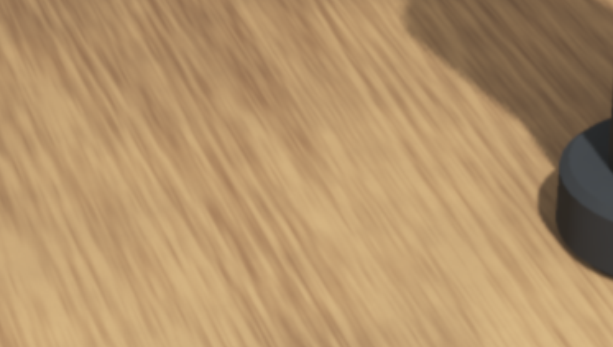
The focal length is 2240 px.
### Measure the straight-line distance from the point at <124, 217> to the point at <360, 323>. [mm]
132

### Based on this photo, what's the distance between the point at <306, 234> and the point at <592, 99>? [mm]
180

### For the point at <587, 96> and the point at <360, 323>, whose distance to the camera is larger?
point at <587, 96>

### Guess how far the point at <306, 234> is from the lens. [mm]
1001

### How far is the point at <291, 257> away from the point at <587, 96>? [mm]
198

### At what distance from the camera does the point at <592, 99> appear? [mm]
1097

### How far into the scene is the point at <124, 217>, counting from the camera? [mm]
1012

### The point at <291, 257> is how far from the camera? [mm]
986

